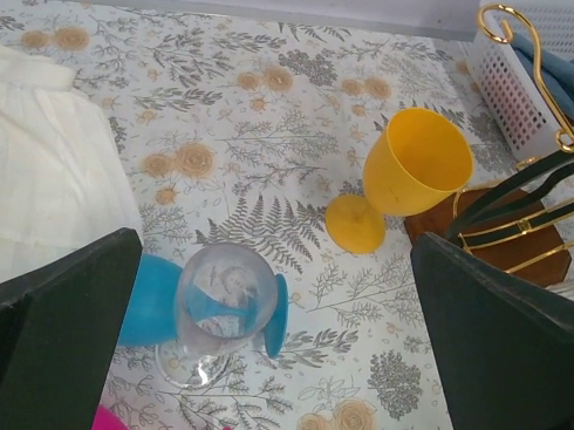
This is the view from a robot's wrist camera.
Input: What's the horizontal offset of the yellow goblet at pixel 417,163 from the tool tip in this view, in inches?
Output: Just about 5.4 in to the right.
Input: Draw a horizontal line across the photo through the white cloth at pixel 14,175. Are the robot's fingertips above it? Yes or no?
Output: No.
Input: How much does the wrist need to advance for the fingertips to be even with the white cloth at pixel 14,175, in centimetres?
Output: Roughly 18.5 cm ahead of the tips.
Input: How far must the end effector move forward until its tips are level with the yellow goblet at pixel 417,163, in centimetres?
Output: 21.8 cm.
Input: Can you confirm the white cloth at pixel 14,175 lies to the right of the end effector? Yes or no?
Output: No.
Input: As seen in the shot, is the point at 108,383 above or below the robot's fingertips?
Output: The point at 108,383 appears below the robot's fingertips in the shot.
